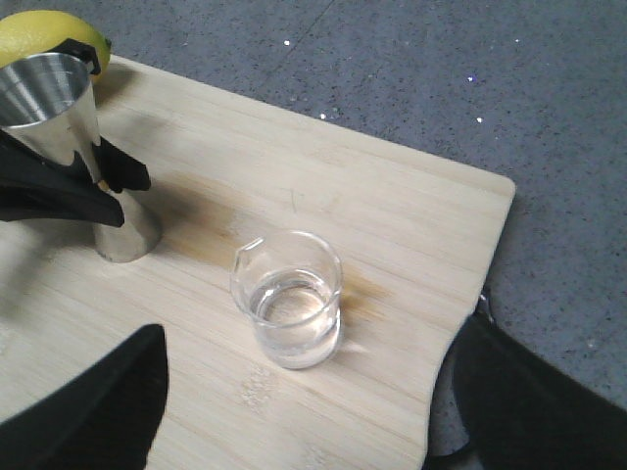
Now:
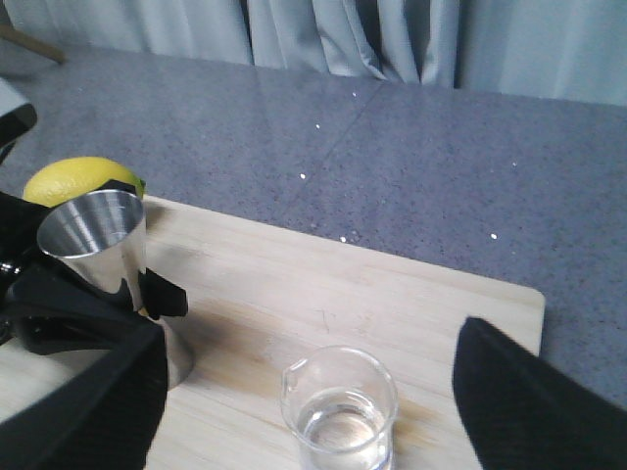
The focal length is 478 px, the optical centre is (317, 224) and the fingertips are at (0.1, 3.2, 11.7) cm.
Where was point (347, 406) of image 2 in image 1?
[301, 282]
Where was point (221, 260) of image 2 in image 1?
[192, 132]
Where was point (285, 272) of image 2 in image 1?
[257, 149]
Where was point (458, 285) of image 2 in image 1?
[432, 170]
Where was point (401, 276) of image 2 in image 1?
[375, 159]
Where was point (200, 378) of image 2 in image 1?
[167, 249]
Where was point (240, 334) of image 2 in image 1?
[208, 209]
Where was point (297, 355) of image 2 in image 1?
[262, 232]
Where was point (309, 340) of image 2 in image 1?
[275, 218]
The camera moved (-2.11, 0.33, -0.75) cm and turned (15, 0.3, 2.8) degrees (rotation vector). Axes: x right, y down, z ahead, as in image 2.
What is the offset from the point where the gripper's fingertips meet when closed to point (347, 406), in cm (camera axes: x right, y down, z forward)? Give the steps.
Match in image 1: (301, 282)
Lens distortion: small
With the camera's turn undone = (301, 282) rotated by (-15, -0.3, -2.8) degrees = (304, 417)
Parallax in x = 304 - 347 = -43 px
Pixels from centre = 304 - 317 = -13 px
Depth = (focal length * move right - pixels from centre * move ahead) / parallax = (478 * (-2.11) - (-13) * (-0.75)) / (-43) = (-1008.58 - 9.75) / (-43) = -1018.33 / (-43) = 23.7 cm
Right of the camera = (x - centre x) * depth / focal length = (347 - 317) * 23.7 / 478 = 1.5 cm
Down from the camera = (y - centre y) * depth / focal length = (406 - 224) * 23.7 / 478 = 9.0 cm
Offset = (right, down, depth) - fingertips = (1.5, 9.0, 23.7) - (0.1, 3.2, 11.7) = (1.4, 5.8, 12.0) cm
Would closing now pinch that exact spot? no
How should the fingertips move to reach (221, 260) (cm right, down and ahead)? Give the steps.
Match in image 1: (192, 132)
Lens distortion: small
With the camera's turn undone = (192, 132) rotated by (-15, -0.3, -2.8) degrees = (190, 264)
Parallax in x = 190 - 221 = -31 px
Pixels from centre = 190 - 317 = -127 px
Depth = (focal length * move right - pixels from centre * move ahead) / parallax = (478 * (-2.11) - (-127) * (-0.75)) / (-31) = (-1008.58 - 95.25) / (-31) = -1103.83 / (-31) = 35.6 cm
Right of the camera = (x - centre x) * depth / focal length = (221 - 317) * 35.6 / 478 = -7.1 cm
Down from the camera = (y - centre y) * depth / focal length = (260 - 224) * 35.6 / 478 = 2.7 cm
Offset = (right, down, depth) - fingertips = (-7.1, 2.7, 35.6) - (0.1, 3.2, 11.7) = (-7.2, -0.5, 23.9) cm
Would closing now pinch that exact spot? no
